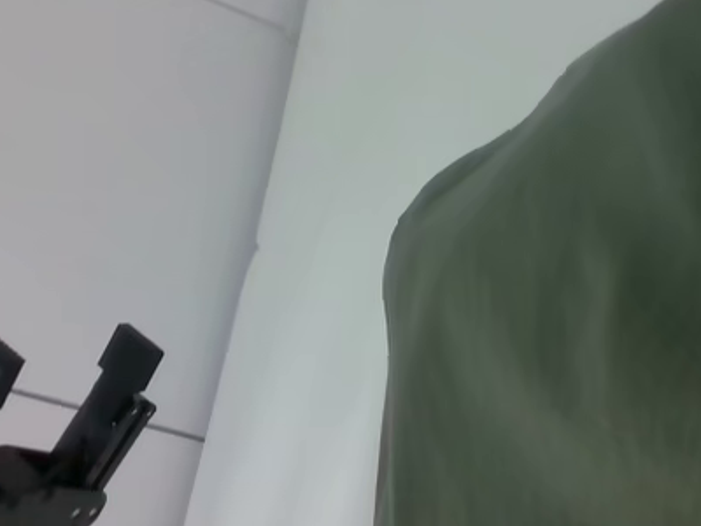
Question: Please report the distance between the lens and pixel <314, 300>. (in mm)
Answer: Around 652 millimetres.

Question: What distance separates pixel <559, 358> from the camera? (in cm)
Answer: Its depth is about 22.3 centimetres.

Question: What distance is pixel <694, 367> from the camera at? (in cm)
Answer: 18.8 centimetres or so.

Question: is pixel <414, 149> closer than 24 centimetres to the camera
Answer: no

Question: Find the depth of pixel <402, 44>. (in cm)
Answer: Its depth is about 64.4 centimetres.

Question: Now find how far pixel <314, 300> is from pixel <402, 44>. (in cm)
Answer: About 16.4 centimetres.

